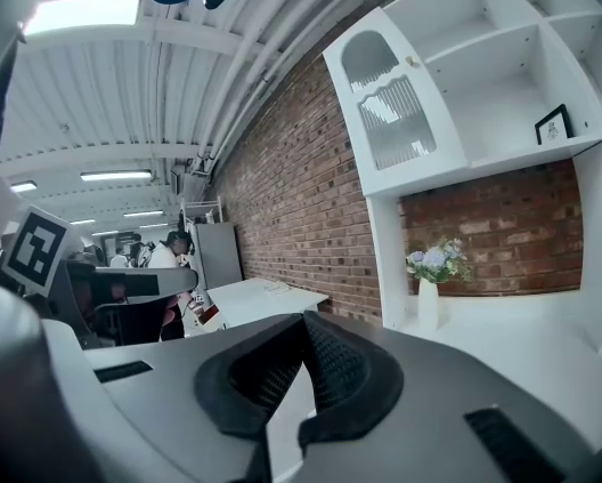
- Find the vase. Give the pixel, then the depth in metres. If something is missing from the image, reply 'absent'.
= column 431, row 300, 0.48 m
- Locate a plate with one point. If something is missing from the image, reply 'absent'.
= absent
